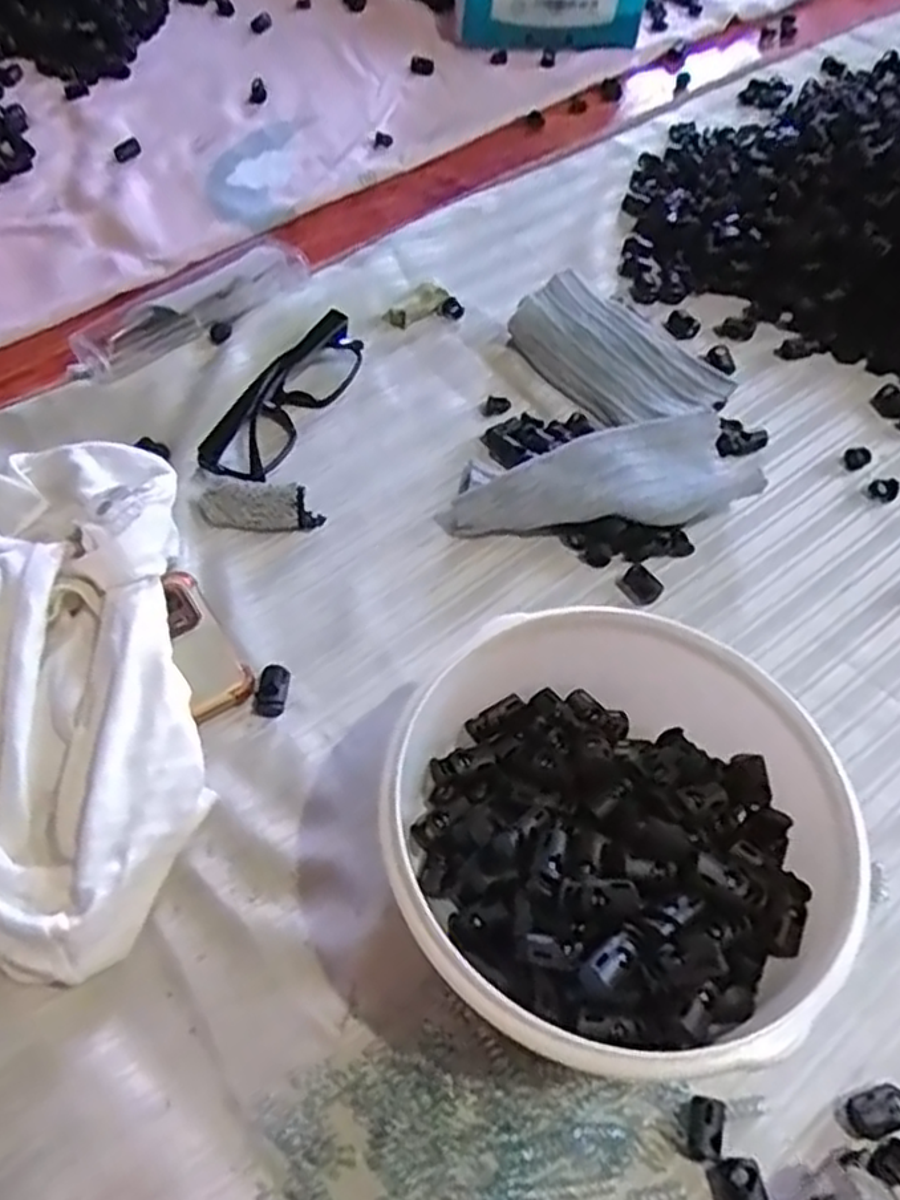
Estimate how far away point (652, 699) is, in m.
0.288
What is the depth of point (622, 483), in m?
0.429
